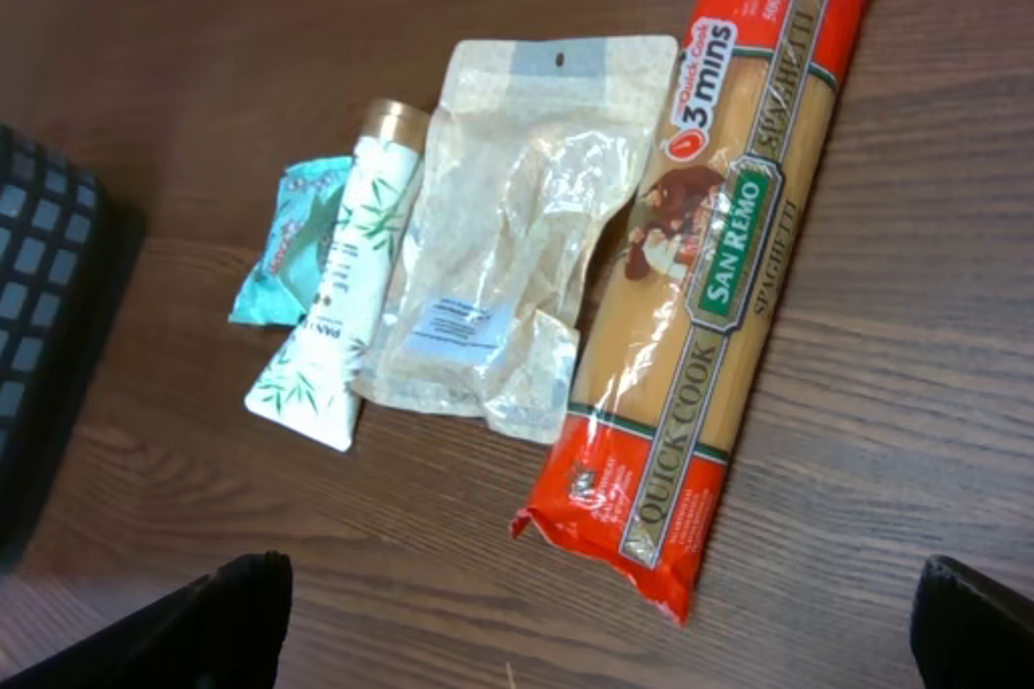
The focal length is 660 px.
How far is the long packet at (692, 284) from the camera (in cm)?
29.4
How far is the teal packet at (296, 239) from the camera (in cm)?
45.4
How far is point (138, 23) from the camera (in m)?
0.714
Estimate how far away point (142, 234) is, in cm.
58.3
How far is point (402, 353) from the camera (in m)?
0.372
